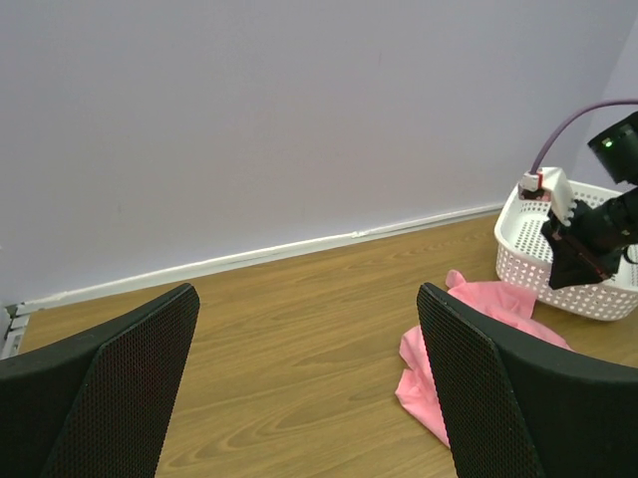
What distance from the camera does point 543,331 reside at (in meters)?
0.562

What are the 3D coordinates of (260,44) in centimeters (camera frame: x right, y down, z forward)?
(-8.7, -28.3, 54.6)

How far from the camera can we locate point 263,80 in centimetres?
57.5

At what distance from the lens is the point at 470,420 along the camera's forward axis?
0.099 metres

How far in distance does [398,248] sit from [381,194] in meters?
0.113

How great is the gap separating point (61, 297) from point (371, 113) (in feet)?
1.990

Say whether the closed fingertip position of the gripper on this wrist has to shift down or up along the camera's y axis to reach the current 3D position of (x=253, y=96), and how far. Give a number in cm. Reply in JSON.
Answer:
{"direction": "up", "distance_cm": 23.9}

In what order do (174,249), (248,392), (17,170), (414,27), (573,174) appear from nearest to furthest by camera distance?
1. (248,392)
2. (17,170)
3. (414,27)
4. (174,249)
5. (573,174)

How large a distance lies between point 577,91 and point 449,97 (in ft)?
1.049

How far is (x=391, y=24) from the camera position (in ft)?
1.943

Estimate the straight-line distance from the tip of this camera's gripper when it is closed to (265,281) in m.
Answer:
0.527

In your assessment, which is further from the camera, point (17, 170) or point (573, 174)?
point (573, 174)

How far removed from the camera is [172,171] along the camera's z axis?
60.5cm

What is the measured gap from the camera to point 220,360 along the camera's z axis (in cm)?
53.1

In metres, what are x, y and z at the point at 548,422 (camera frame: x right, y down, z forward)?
(0.038, 0.030, 0.065)

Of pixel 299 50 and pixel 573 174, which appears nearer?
pixel 299 50

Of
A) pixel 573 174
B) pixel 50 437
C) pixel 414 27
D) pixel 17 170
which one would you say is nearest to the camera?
pixel 50 437

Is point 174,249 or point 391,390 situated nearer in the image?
point 391,390

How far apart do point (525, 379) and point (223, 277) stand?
636 mm

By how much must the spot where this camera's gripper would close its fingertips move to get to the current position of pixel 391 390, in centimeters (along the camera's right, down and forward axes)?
(9.4, 17.1, 34.7)

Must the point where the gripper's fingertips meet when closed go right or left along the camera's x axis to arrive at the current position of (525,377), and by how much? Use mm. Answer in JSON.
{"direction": "right", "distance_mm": 44}

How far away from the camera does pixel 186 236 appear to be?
0.676 metres

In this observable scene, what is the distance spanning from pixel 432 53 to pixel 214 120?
372 mm

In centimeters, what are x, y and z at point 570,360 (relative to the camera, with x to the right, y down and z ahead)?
(4.9, 2.3, 7.5)

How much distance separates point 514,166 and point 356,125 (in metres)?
0.417

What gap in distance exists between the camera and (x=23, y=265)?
0.606 metres

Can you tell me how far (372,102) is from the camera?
2.147 feet
